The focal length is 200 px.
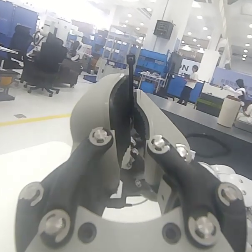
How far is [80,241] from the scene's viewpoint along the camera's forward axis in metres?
0.078

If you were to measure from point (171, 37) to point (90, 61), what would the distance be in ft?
9.397

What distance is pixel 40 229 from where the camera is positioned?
3.10 inches

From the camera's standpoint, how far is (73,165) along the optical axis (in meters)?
0.101

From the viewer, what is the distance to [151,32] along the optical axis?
505.5 cm

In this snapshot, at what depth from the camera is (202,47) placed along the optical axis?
756.6cm

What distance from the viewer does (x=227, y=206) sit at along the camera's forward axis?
88 millimetres

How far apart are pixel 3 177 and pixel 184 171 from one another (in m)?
0.593

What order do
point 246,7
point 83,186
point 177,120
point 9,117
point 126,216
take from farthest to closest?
1. point 246,7
2. point 9,117
3. point 177,120
4. point 126,216
5. point 83,186

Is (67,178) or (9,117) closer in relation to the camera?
(67,178)

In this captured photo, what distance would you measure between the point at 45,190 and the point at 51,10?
320.64 inches

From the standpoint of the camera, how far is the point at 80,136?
0.137m

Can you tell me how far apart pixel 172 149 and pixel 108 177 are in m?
0.041

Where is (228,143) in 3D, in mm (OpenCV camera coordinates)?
(569, 96, 1107)

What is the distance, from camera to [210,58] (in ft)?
22.935

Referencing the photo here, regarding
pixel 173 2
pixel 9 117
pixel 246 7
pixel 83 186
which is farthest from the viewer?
pixel 246 7

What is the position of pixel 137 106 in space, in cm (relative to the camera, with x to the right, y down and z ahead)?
(0.9, -1.4, 14.5)

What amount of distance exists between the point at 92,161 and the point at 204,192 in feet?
0.179

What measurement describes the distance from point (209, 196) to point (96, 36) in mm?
7150

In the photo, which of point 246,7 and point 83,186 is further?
point 246,7

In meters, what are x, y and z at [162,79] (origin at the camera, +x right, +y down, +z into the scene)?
(0.906, -1.148, 4.864)

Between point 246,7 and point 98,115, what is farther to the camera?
point 246,7

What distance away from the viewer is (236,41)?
295.44 inches
